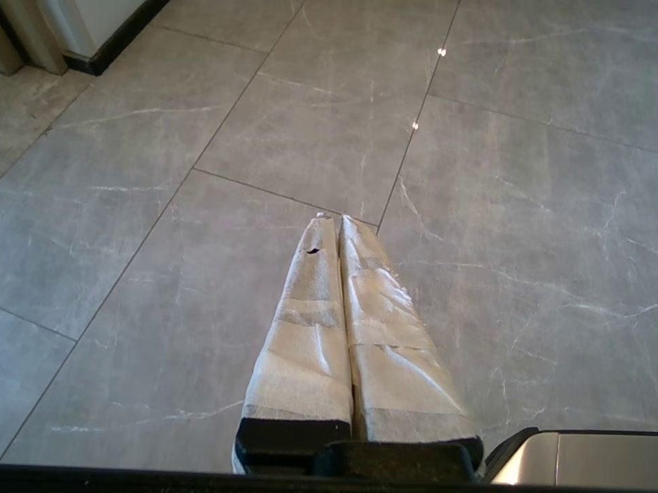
Measured from the camera, the closer of point (195, 335) and point (130, 94) is point (195, 335).
When point (603, 378) and point (298, 111) are compared by distance to the camera, the closer is point (603, 378).
Point (496, 129) sits deeper in the scene than point (51, 276), by 268 millimeters.
The depth of point (234, 335) is 761 millimeters.
